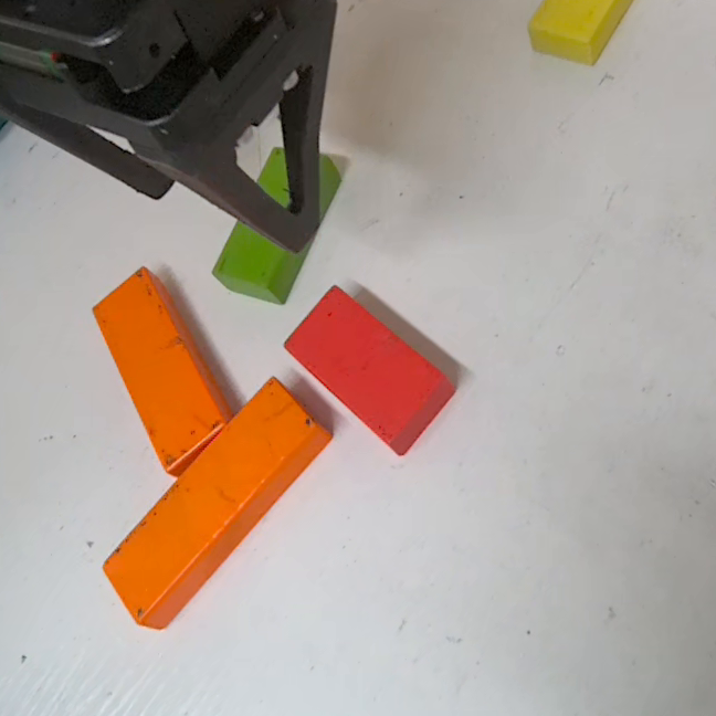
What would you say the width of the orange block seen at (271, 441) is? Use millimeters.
31 millimeters, roughly.

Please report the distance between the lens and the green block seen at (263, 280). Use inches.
Its depth is about 11.6 inches.

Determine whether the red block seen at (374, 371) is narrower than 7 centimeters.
yep

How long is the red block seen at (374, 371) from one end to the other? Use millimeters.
About 61 millimeters.

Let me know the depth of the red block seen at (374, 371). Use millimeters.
Maybe 262 millimeters.

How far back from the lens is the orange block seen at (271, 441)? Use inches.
10.4 inches or so.

